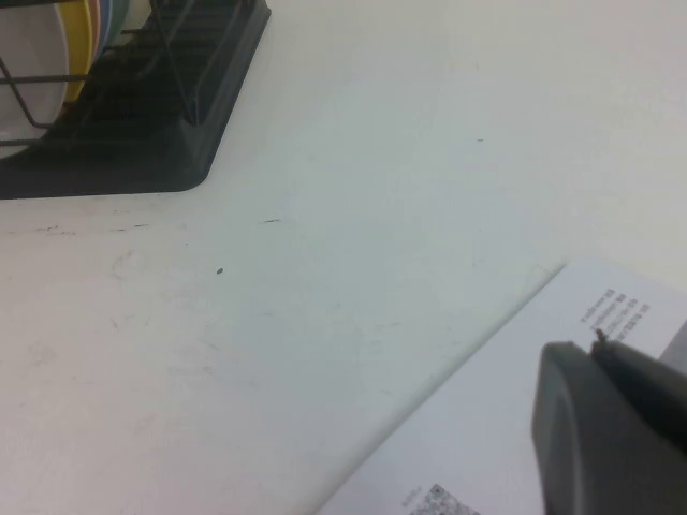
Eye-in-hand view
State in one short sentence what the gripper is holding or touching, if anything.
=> The gripper doesn't appear to be holding anything.
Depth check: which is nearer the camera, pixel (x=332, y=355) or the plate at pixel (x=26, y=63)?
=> Pixel (x=332, y=355).
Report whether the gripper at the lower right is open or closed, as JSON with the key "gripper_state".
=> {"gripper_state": "closed"}
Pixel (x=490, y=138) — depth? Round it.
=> Around 40 centimeters.
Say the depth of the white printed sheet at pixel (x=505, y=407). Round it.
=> Around 24 centimeters.
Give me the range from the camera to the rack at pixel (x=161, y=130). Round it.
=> Around 37 centimeters.
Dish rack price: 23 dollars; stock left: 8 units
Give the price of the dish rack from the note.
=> 23 dollars
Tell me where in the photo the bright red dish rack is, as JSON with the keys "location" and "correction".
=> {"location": "top left", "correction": "the dish rack is black, not bright red"}
